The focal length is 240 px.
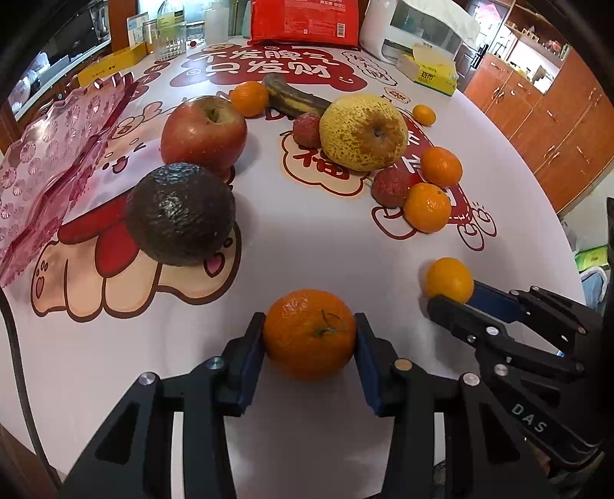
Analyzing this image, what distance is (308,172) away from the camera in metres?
0.185

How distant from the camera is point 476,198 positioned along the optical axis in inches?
8.78

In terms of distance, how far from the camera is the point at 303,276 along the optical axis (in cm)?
14.6

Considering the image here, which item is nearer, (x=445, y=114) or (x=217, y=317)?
(x=217, y=317)

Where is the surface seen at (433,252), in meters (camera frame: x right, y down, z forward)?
(0.104, -0.006, 0.172)

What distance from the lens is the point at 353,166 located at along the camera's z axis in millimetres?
172

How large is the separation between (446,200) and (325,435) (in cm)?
18.1

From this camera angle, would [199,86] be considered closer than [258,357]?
No

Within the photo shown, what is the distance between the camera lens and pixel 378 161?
0.533 feet

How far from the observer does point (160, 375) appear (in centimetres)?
10.4

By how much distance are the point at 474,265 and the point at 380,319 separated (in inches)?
4.63

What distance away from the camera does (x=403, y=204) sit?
0.561 ft

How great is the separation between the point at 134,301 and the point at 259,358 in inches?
3.62

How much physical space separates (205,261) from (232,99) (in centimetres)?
16.7

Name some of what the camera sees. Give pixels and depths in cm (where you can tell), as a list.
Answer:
- apple [203, 134]: 12.4 cm
- avocado [180, 218]: 9.8 cm
- pink tray [50, 161]

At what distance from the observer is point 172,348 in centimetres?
11.2

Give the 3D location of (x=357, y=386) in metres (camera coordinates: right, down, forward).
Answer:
(0.030, 0.073, 0.121)

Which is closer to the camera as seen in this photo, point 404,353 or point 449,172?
point 404,353
